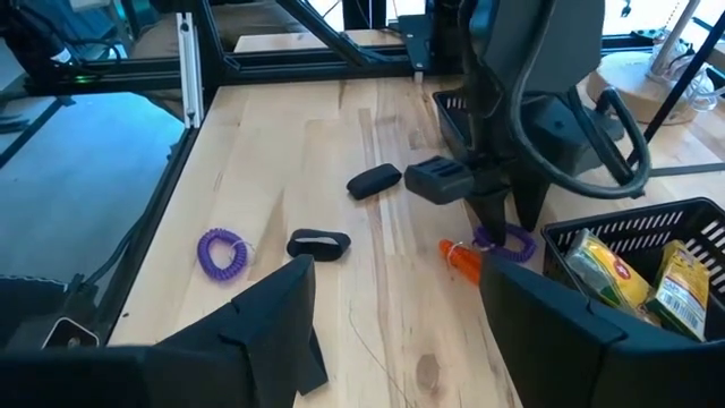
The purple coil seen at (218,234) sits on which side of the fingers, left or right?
Pretty sure it's left.

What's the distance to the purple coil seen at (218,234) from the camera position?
Somewhere near 35.4 cm.

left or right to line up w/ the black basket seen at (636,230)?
Looks like right.

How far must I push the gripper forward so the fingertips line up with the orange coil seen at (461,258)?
Still 19.2 cm.

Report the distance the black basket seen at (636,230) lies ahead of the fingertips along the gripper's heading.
That'd be 18.9 cm.

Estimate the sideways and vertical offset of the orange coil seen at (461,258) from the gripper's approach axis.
It's 7.0 cm right and 10.5 cm down in the gripper's frame.

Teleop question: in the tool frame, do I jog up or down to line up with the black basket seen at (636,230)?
Move down.

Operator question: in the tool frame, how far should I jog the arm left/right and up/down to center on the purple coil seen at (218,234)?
Go 15.8 cm left and 9.6 cm down.

